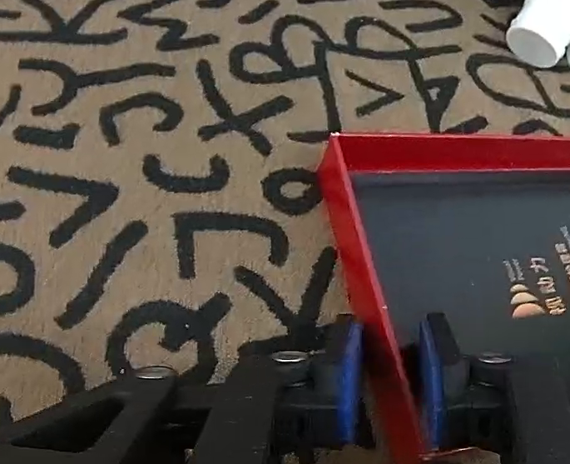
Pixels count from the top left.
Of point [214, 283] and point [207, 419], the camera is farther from point [214, 283].
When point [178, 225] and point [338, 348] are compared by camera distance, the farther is point [178, 225].
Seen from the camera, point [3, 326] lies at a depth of 152 mm.
